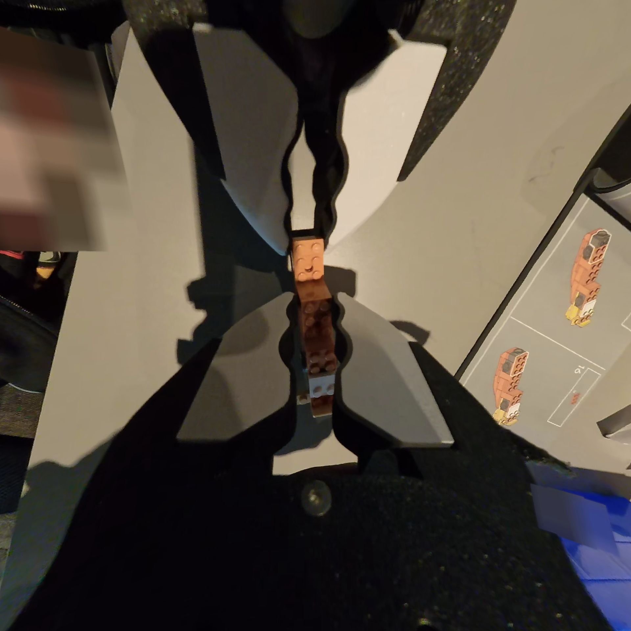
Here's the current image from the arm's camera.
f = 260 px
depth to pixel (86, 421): 6.5 in
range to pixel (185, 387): 3.0 in
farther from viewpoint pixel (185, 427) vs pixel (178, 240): Pixel (178, 240)
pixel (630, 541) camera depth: 8.3 in
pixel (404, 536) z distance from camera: 1.8 in
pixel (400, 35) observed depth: 2.8 in
